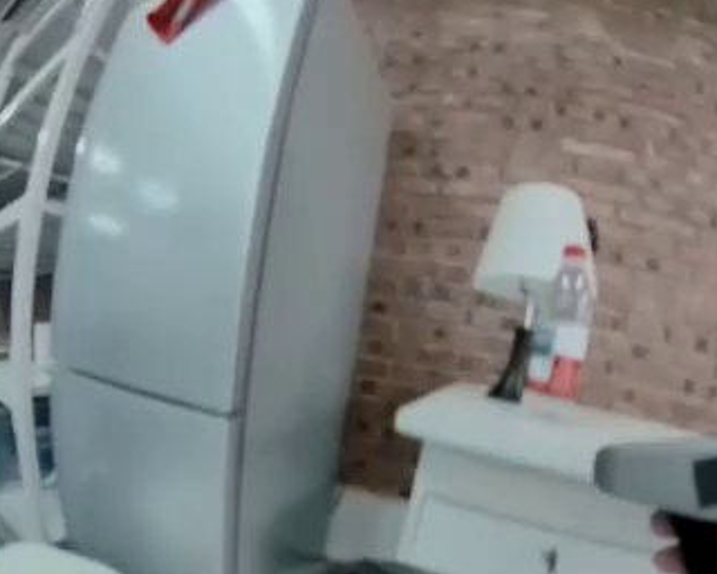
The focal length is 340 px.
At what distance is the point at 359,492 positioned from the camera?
34.18 inches

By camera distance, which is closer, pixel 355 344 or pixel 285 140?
pixel 285 140

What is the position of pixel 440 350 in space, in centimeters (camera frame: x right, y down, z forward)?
(22.1, 16.5, 88.9)

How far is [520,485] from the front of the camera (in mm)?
279

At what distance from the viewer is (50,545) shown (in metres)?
0.464

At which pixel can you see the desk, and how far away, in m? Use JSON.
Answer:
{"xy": [572, 465], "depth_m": 0.223}

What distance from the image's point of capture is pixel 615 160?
841mm

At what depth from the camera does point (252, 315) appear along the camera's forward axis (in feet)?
1.452

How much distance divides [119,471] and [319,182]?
1.979 feet

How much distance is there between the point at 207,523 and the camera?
0.368m

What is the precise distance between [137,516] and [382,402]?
0.671m

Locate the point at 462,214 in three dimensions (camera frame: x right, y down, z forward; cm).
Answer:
(28.1, -20.6, 94.1)

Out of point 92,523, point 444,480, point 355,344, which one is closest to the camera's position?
point 444,480

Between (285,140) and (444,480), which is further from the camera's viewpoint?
(285,140)

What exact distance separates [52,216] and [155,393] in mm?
518

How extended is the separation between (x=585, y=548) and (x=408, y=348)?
693 millimetres

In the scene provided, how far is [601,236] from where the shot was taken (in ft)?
2.682

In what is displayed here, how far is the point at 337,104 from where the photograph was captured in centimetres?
64.0
